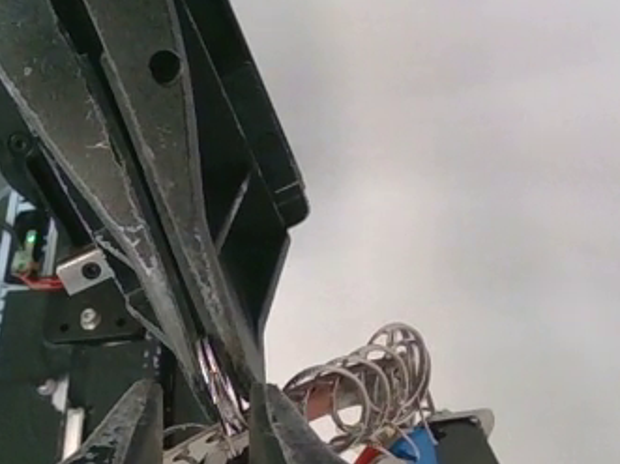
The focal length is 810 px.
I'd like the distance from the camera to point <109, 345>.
0.516 meters
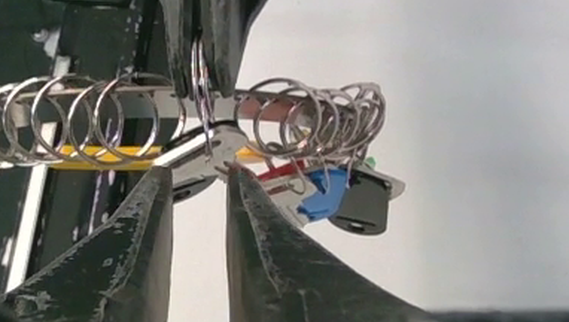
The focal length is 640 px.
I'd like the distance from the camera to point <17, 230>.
0.421 meters
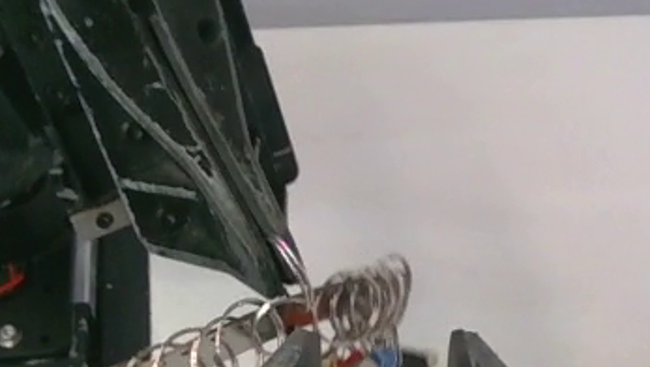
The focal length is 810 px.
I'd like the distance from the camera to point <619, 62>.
0.771 meters
